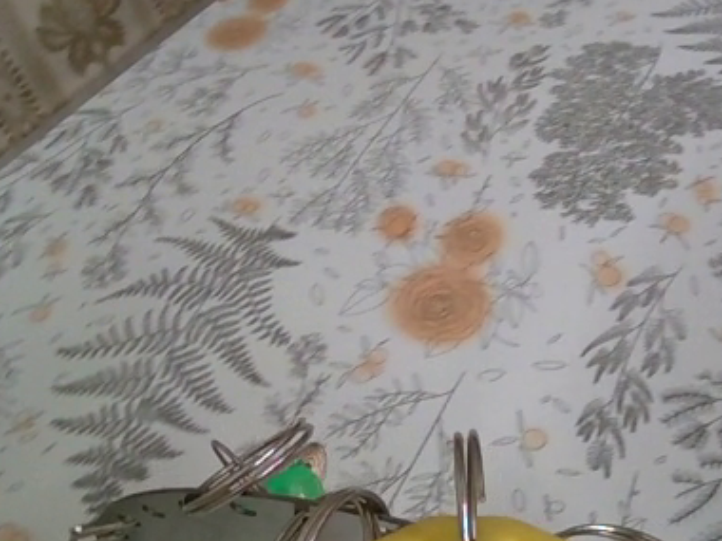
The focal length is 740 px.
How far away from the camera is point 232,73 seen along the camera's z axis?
1.556ft

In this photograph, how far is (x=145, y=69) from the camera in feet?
1.610

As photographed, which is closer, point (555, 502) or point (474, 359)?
point (555, 502)

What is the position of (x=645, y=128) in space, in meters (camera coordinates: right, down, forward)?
(0.154, -0.078, 0.388)

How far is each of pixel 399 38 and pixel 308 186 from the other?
0.139 metres

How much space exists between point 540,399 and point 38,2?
38.5 cm

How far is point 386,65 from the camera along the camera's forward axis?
457mm

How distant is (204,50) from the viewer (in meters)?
0.496

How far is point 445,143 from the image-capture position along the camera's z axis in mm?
403

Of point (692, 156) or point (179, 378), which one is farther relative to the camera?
point (692, 156)

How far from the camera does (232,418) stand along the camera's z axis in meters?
0.313

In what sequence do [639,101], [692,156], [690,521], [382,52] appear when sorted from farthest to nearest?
[382,52] > [639,101] > [692,156] > [690,521]

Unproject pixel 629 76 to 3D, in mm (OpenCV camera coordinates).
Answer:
(157, -113, 417)

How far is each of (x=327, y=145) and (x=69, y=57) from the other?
0.655 feet

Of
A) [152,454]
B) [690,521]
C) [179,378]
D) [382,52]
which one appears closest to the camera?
[690,521]

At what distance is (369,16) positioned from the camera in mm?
496

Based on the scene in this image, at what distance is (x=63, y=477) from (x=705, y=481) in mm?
251

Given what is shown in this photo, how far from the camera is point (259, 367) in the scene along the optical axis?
32.8cm

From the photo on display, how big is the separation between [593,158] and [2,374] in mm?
301

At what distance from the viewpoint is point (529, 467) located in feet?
0.908

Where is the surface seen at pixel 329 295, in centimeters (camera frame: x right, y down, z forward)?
(-1.4, 1.2, 34.8)

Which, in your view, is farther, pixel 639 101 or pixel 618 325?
pixel 639 101

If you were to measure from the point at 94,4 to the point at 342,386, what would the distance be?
13.14 inches
